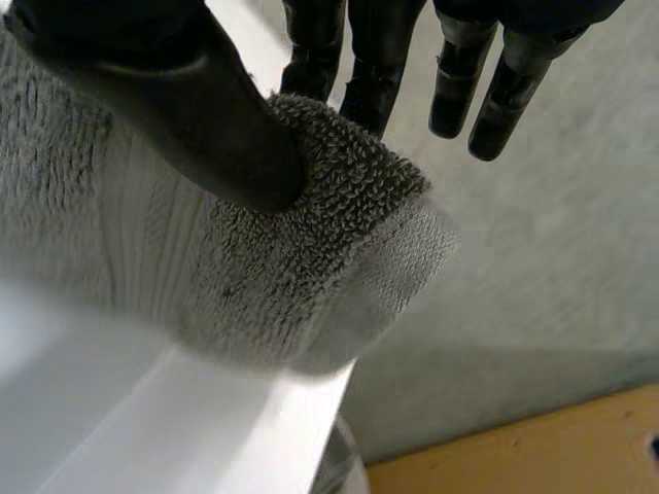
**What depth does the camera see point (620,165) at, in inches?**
Around 23.7 in.

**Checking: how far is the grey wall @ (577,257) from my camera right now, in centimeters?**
Around 69.6 cm.

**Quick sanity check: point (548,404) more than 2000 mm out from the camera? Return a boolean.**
False

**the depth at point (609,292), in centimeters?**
Around 71.0 cm.

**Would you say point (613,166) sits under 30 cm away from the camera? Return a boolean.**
False

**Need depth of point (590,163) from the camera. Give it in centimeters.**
Around 61.6 cm.

